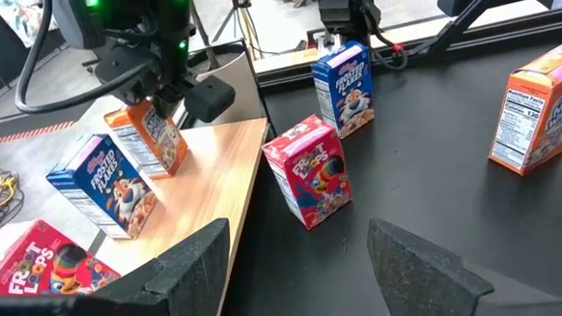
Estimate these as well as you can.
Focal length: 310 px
In this picture, the blue cereal box located at (340, 71) is positioned, with respect to the orange box located at (535, 129), to the left.
To reach the orange box located at (535, 129), the red box located at (303, 154) would have to move horizontally in the image, toward the right.
In this shot, the vertical image direction of the blue cereal box located at (340, 71) with respect to the orange box located at (535, 129) is up.
Along the image's vertical axis, the blue cereal box located at (340, 71) is displaced from the red box located at (303, 154) in this direction: up.
